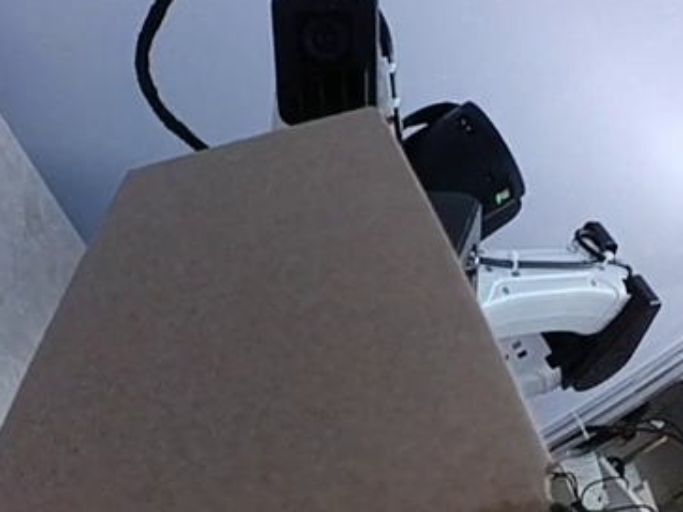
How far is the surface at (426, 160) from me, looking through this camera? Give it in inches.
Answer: 12.5 in
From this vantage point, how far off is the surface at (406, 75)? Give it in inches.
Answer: 27.5 in
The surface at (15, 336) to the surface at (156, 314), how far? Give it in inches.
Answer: 17.0 in
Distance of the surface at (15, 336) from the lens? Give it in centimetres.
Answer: 45.4 cm
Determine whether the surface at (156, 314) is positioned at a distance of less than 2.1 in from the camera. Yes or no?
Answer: no
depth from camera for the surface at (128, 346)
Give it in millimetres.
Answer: 79 mm
